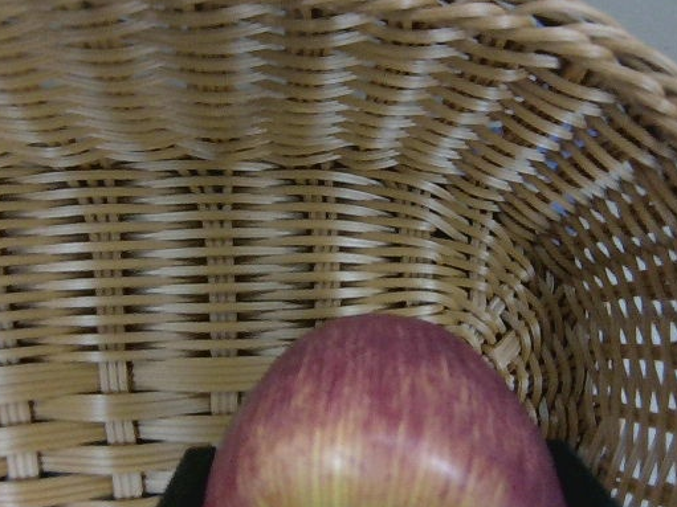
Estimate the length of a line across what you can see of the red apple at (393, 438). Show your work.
Physical size: about 6.6 cm
Endpoints: (225, 438), (542, 438)
Size in pixels = 542 - 225 = 317 px
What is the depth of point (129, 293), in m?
0.193
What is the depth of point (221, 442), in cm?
13.2
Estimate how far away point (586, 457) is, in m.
0.211
